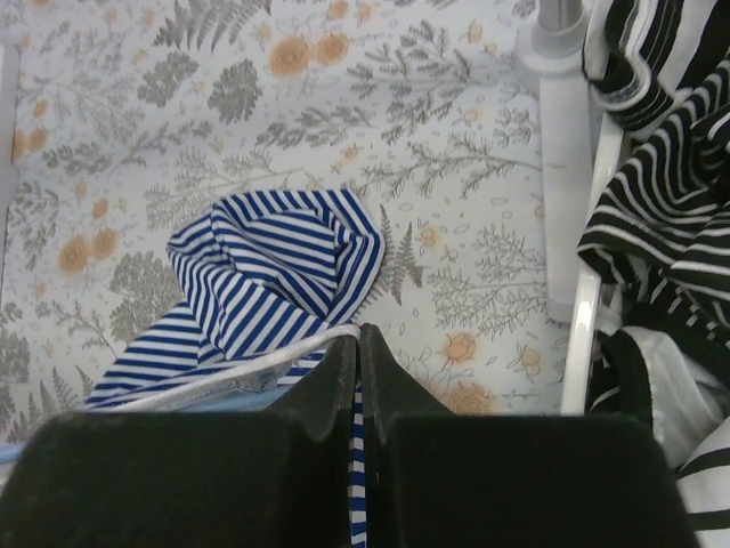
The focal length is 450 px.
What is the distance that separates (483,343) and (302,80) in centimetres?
26.6

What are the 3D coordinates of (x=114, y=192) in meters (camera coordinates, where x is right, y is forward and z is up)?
(-0.248, 0.440, 0.086)

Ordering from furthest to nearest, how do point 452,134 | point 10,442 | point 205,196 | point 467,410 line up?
point 10,442 > point 205,196 > point 452,134 > point 467,410

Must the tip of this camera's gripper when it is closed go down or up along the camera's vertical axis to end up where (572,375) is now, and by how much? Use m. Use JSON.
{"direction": "down", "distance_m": 0.024}

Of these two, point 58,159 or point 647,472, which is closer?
point 647,472

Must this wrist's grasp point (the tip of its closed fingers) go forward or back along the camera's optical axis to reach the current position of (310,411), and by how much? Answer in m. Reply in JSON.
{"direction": "back", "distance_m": 0.071}

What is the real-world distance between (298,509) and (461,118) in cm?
33.0

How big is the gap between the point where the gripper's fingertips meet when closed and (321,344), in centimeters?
14.6

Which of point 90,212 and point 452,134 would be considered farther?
point 90,212

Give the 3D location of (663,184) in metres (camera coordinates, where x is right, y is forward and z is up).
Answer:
(0.134, 0.199, 0.043)

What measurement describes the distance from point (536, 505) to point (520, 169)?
1.014 ft

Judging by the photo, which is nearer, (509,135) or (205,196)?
(509,135)

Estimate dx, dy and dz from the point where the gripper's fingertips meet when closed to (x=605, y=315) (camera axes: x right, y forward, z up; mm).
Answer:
(122, 74, 1)

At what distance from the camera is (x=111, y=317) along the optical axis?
413 millimetres

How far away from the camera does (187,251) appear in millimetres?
344

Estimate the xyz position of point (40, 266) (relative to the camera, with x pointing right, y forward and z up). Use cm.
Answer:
(-33.6, 45.8, 1.3)

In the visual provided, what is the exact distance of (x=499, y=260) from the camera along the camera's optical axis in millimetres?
304

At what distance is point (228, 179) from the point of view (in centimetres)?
39.4

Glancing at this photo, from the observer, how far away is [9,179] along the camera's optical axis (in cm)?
48.7

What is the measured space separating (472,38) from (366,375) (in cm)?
32.5

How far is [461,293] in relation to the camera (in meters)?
0.309

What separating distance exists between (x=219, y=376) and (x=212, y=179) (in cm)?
18.6

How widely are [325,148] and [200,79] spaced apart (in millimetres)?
164

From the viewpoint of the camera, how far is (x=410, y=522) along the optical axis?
0.103 feet

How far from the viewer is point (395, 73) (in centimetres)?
35.6

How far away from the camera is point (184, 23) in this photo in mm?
448

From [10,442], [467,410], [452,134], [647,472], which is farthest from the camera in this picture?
[10,442]
